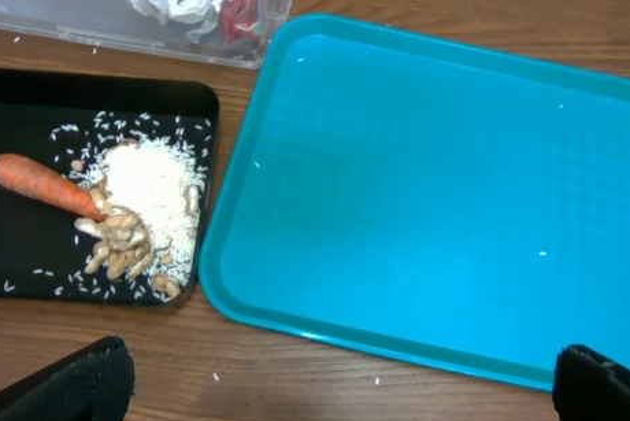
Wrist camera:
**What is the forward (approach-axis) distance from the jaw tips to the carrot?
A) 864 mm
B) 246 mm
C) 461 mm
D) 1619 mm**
B)

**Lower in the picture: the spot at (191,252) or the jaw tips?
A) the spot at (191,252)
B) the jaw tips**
B)

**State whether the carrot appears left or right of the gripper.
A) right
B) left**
B)

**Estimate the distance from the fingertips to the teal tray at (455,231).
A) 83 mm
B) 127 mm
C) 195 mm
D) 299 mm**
D)

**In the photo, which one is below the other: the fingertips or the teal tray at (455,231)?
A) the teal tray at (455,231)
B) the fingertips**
B)

